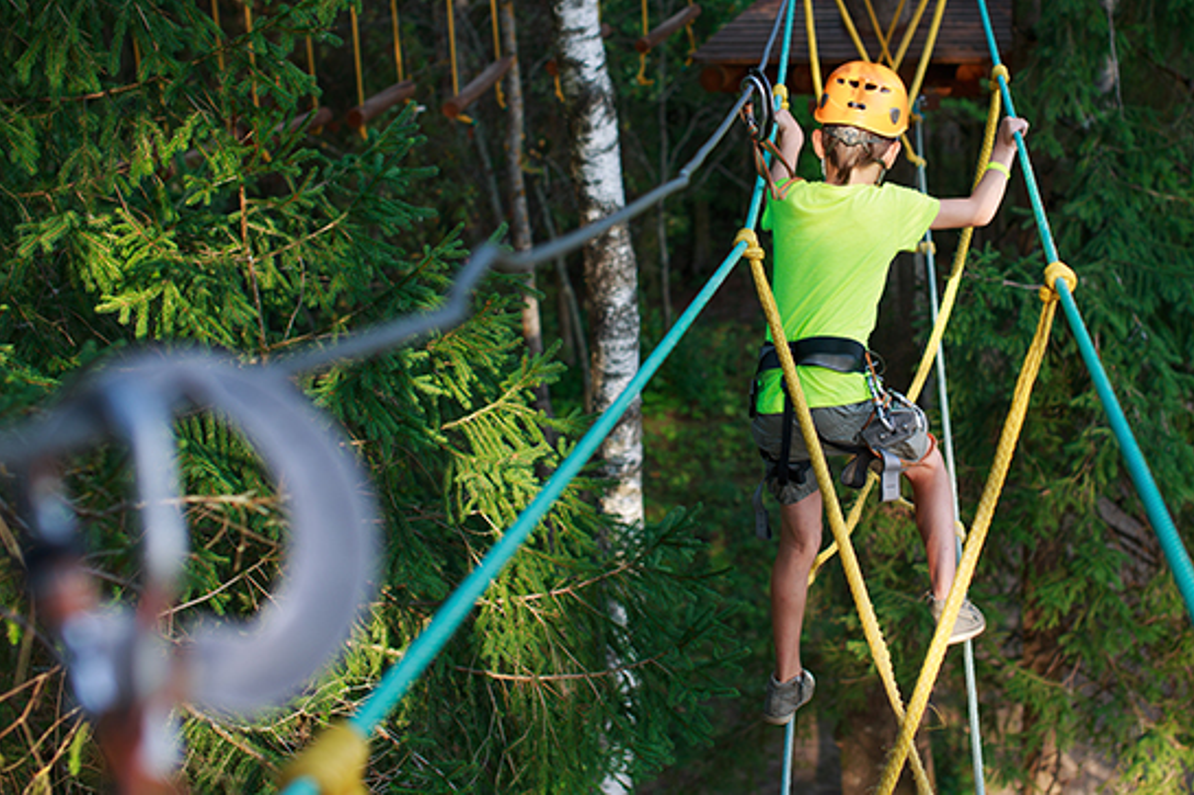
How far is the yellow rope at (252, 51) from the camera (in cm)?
325.1
